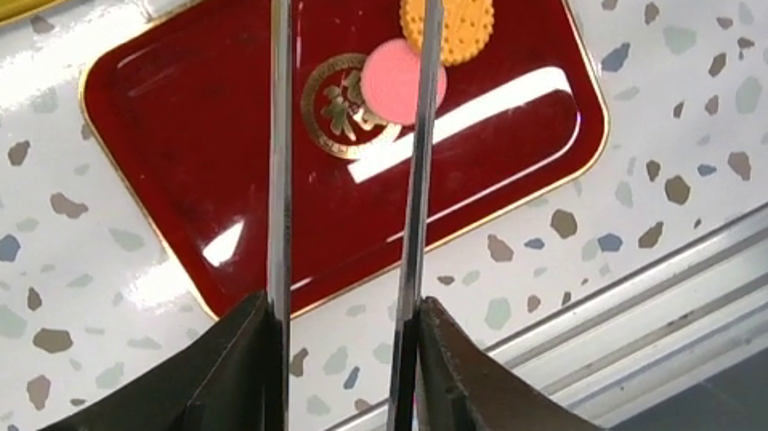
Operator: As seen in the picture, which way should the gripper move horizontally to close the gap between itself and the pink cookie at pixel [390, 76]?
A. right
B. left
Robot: A
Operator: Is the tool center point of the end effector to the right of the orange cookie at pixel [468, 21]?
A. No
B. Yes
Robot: A
